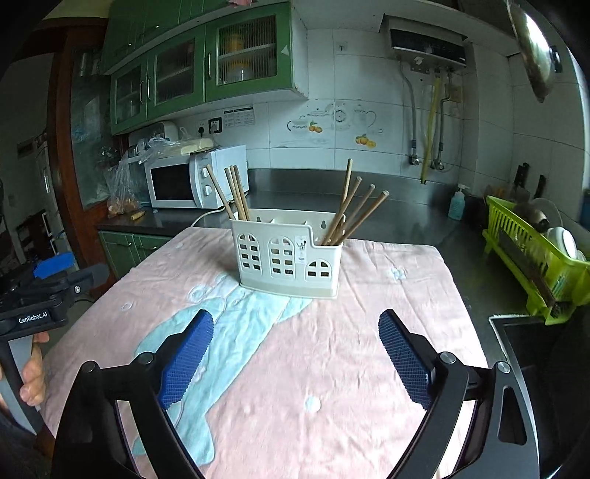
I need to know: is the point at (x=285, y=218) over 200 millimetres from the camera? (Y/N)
Y.
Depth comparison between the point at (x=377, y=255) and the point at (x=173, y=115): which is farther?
point at (x=173, y=115)
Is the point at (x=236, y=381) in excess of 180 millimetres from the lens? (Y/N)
Y.
